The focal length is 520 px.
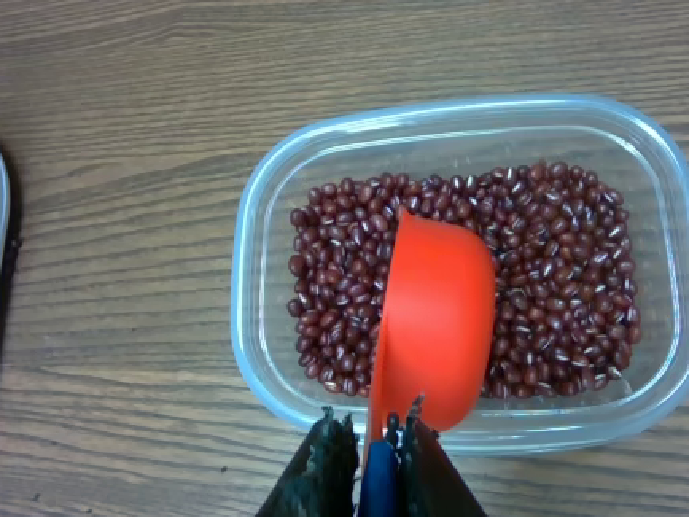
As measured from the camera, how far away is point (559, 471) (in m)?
0.21

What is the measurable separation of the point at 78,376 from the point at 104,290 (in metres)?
0.05

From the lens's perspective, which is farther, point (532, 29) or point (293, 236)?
point (532, 29)

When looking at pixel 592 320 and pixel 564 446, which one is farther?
pixel 592 320

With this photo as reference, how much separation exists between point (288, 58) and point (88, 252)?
15.9 cm

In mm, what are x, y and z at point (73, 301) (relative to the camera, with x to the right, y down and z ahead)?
(-150, 24, 300)

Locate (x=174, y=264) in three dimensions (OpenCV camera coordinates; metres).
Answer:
(-0.091, 0.003, 0.287)

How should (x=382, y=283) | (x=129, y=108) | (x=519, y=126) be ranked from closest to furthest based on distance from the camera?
(x=519, y=126)
(x=382, y=283)
(x=129, y=108)

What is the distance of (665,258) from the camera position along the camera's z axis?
161 millimetres

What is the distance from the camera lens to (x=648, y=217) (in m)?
0.17

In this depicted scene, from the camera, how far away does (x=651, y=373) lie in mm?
156

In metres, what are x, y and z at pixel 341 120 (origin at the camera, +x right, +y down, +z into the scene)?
(-0.001, -0.051, 0.191)

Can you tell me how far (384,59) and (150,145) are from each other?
0.14 meters

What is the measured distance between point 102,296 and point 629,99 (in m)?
0.29

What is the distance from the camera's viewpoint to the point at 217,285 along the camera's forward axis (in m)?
0.28

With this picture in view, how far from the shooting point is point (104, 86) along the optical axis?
330mm

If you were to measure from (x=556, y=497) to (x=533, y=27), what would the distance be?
0.22 m

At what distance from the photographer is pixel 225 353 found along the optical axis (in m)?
0.27

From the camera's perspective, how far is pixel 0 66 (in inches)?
14.17

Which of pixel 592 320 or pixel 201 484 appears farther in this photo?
pixel 201 484

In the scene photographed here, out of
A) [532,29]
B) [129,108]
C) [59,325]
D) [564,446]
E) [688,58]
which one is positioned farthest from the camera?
[129,108]

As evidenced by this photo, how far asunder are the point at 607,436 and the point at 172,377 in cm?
20.7

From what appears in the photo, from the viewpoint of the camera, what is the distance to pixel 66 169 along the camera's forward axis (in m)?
0.32
